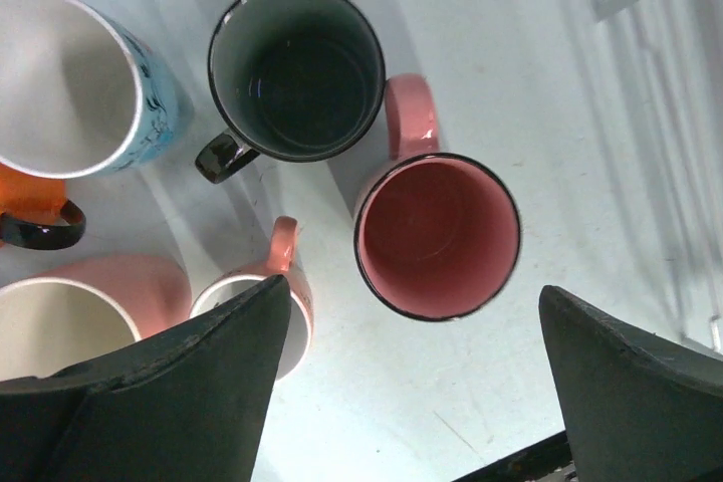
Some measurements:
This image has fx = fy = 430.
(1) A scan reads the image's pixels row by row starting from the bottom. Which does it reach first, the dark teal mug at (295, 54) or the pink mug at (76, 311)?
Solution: The pink mug
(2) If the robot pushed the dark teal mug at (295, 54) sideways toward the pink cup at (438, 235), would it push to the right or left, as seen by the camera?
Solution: Right
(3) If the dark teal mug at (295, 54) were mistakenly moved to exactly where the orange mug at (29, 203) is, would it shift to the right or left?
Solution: Left
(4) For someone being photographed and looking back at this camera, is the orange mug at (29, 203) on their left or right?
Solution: Right
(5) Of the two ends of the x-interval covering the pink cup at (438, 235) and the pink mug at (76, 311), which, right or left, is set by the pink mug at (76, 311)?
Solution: Left
